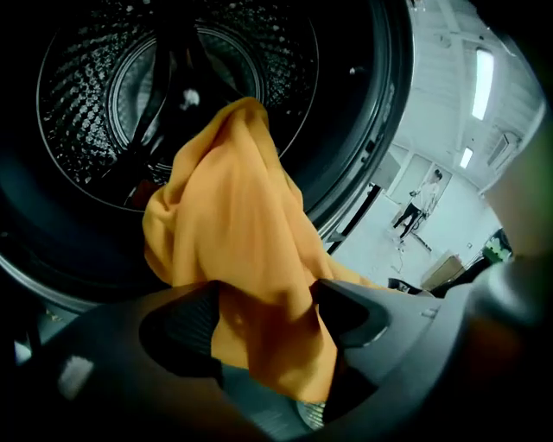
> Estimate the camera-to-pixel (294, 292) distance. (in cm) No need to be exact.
About 7 cm.
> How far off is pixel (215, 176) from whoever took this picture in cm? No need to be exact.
About 9 cm.
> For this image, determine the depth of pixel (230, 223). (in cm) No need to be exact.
About 9 cm.
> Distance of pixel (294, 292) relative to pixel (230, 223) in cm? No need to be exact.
About 6 cm.
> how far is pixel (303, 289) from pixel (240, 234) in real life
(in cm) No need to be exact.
About 5 cm.
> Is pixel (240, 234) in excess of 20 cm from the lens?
Nope.
